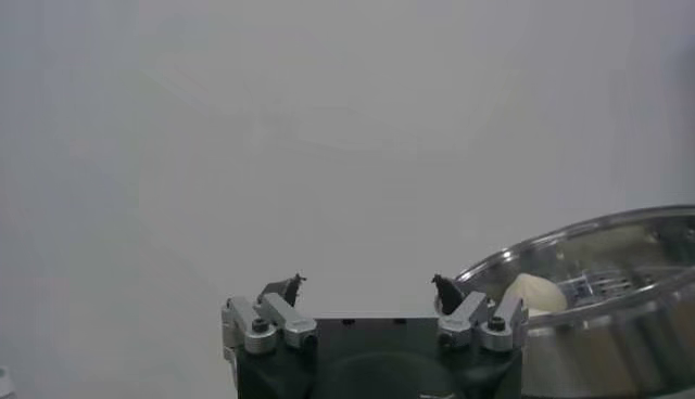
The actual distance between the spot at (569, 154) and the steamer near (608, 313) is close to 56.5 cm.
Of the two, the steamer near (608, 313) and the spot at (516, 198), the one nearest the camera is the steamer near (608, 313).
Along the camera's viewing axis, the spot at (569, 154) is 73.0 cm out.
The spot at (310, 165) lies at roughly 68.2 cm from the camera.
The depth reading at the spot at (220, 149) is 66.9 cm.
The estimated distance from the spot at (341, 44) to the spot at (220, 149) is 30.7 cm.
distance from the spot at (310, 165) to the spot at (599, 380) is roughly 53.3 cm
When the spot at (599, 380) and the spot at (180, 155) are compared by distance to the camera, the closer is the spot at (599, 380).
